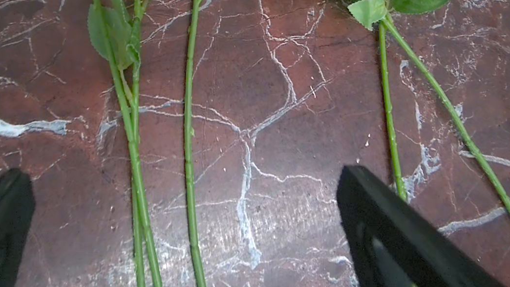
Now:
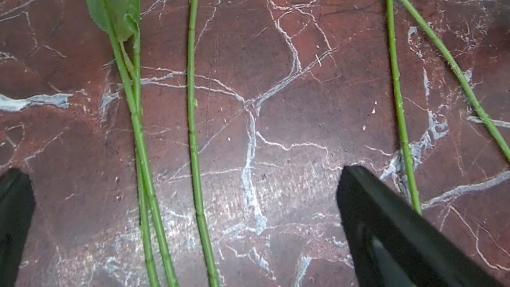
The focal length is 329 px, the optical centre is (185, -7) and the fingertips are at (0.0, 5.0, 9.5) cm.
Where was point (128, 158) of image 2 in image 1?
[124, 187]
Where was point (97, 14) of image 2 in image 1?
[98, 41]
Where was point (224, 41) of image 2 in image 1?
[221, 70]
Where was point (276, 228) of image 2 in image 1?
[270, 262]
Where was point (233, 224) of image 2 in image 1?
[227, 258]
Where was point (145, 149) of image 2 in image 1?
[142, 179]
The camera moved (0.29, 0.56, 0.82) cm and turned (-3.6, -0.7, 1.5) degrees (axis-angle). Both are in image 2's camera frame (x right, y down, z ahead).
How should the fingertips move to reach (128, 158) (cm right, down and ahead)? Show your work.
Same point in image 1: (124, 187)
Lens distortion: small
Without the rotation = (124, 187) rotated by (3.6, 0.7, -1.5) degrees = (135, 161)
Parallax in x = 135 - 128 = 7 px, too small to triangulate
Depth by eye ≈ 22.3 cm
Right of the camera ≈ -3.8 cm
Down from the camera ≈ 10.4 cm
From the fingertips = (right, down, depth) - fingertips = (-3.8, 10.4, 22.3) - (0.0, 5.0, 9.5) = (-3.8, 5.4, 12.8) cm
Between the fingers? no
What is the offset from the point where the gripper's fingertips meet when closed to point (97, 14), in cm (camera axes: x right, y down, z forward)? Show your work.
Same point in image 1: (98, 41)
Lens distortion: small
Without the rotation = (98, 41) rotated by (3.6, 0.7, -1.5) degrees = (104, 22)
Parallax in y = 22 - 14 = 8 px, too small to triangulate
Depth by eye ≈ 23.0 cm
Right of the camera ≈ -6.1 cm
Down from the camera ≈ 1.3 cm
From the fingertips = (right, down, depth) - fingertips = (-6.1, 1.3, 23.0) - (0.0, 5.0, 9.5) = (-6.1, -3.7, 13.5) cm
Between the fingers? no
